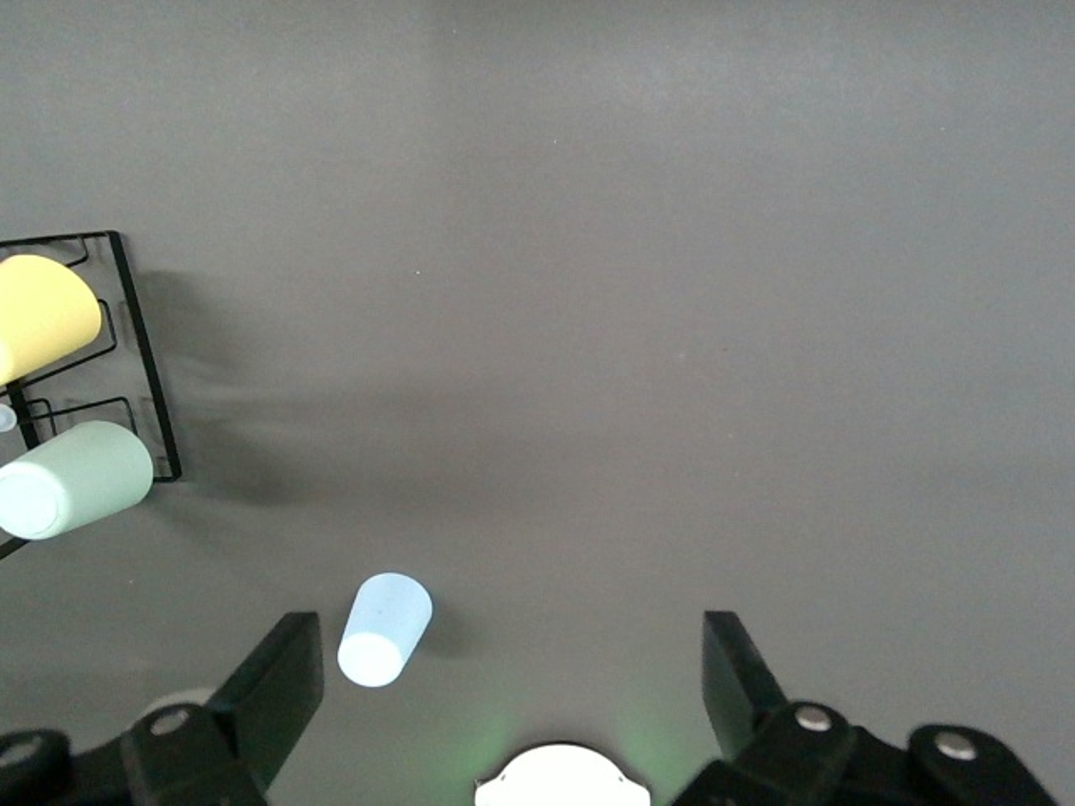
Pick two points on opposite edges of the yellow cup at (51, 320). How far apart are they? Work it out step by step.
True size ≈ 7.0 cm
Edge pixels: (51, 261), (51, 361)
Apparent size = 361 - 261 = 100 px
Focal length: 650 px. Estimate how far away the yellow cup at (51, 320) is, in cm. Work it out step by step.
Depth = focal length × true size / apparent size = 650 × 7.0 / 100 = 45.5 cm
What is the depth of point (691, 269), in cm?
53.4
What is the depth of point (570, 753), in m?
0.672
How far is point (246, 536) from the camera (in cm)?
62.6
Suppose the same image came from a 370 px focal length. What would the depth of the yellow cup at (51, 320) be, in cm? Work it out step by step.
Depth = focal length × true size / apparent size = 370 × 7.0 / 100 = 25.9 cm
